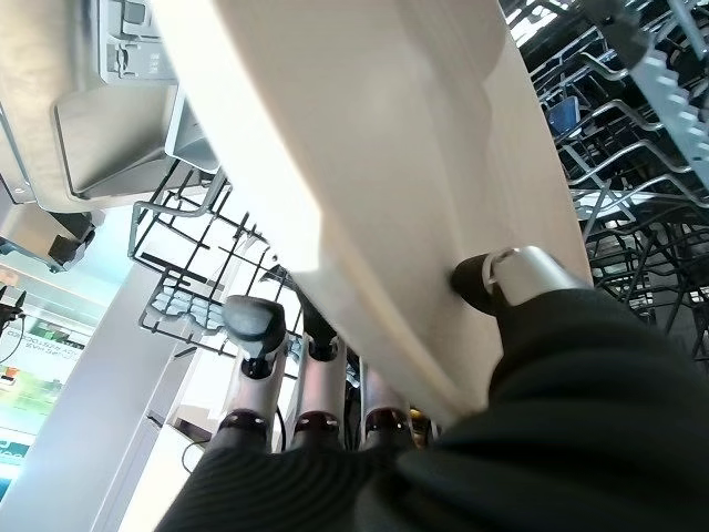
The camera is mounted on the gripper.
Quick one: point (205, 163) or point (175, 480), which is farther out from the camera? point (175, 480)
Quick one: point (127, 26) or point (191, 135), which is farther out from the camera? point (191, 135)
Straight-line distance, point (205, 163) to point (127, 26)? (in centimeters) A rough figure will do. 10
How far apart are point (175, 480) and point (191, 135) in real space, point to point? (in centimeters) A rough figure will do. 107
